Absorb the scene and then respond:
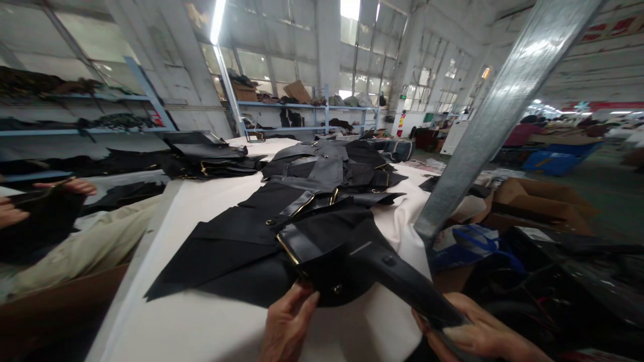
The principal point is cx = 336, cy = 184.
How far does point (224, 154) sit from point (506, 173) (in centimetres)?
283.5

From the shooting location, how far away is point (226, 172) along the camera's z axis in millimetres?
870

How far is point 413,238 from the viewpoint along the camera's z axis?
402mm

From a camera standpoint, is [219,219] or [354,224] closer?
[354,224]

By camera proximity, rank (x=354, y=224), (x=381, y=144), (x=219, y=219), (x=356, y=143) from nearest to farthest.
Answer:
(x=354, y=224) < (x=219, y=219) < (x=356, y=143) < (x=381, y=144)

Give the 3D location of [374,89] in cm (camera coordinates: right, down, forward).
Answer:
(115.2, -381.9, 471.8)

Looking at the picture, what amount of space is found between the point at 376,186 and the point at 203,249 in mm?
599

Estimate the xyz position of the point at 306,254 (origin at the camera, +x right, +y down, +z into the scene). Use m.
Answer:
(-0.054, 0.171, 0.285)

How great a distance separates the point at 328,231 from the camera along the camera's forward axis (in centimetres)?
35.6

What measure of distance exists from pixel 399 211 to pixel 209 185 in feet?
2.897

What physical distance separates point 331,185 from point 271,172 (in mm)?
338

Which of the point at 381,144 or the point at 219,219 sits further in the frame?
the point at 381,144

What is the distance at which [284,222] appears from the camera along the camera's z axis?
418 mm

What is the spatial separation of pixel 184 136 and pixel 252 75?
336.7 centimetres

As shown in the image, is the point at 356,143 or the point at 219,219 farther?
the point at 356,143

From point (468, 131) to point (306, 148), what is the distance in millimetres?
709

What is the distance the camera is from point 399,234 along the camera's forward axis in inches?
16.52

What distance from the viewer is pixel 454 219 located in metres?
0.961

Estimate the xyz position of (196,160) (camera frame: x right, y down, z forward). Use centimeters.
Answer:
(-73.7, -16.6, 82.5)

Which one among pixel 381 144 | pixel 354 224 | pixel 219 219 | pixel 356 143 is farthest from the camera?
pixel 381 144

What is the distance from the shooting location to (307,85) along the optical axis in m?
3.765

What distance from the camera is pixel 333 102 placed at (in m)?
3.580

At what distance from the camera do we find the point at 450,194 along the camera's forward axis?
0.331 m
